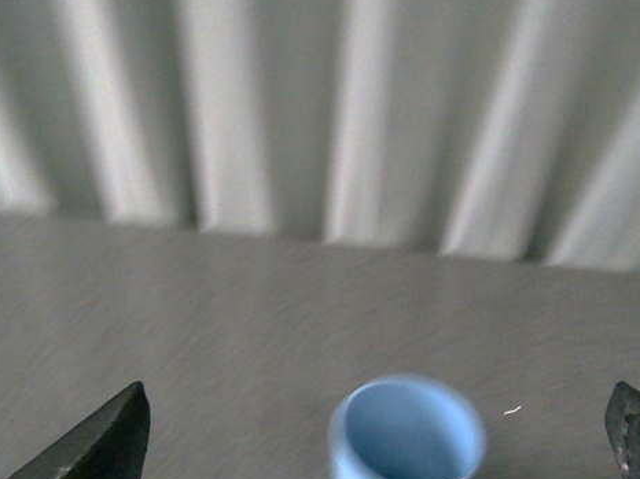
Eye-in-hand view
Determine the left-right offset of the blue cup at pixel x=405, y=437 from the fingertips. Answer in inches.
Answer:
right: 1.7
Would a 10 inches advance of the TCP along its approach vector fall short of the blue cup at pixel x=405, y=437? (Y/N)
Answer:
N
